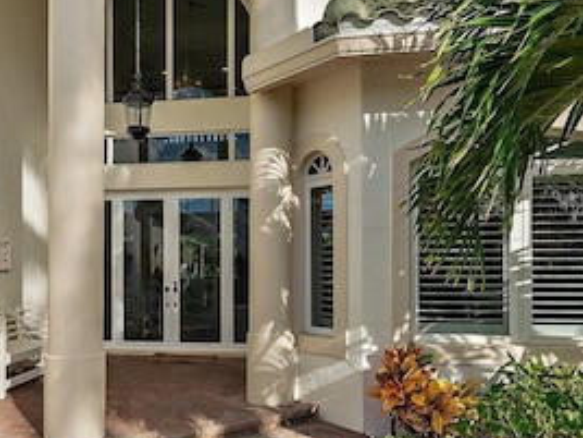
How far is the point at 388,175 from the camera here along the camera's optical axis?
6684mm

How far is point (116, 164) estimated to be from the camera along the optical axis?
34.3 ft

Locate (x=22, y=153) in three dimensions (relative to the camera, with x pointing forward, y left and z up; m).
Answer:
(9.04, 4.06, 0.98)

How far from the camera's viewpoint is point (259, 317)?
706 centimetres

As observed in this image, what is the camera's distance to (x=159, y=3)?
10814 millimetres

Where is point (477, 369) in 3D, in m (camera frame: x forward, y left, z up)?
(6.71, -1.87, -1.57)

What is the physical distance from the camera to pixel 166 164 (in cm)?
1037

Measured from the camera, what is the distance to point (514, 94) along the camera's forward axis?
3.31 metres

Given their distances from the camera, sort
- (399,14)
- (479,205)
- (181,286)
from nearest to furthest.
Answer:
(479,205) → (399,14) → (181,286)

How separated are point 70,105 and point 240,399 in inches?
151

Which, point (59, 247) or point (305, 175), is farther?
point (305, 175)

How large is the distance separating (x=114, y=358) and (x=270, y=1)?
590cm

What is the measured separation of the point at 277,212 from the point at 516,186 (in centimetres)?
353

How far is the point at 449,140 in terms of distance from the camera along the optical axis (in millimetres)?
3734

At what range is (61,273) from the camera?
5.37m

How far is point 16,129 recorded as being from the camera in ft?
29.0

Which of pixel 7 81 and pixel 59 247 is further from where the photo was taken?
pixel 7 81

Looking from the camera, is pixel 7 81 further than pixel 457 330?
Yes

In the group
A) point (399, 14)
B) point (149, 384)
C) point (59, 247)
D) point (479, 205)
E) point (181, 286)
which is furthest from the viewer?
point (181, 286)

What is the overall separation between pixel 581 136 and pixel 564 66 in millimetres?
3519

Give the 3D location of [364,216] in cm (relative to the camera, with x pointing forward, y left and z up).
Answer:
(667, -71, 1)

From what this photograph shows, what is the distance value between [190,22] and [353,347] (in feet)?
21.7

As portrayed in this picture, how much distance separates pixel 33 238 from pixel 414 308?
584cm
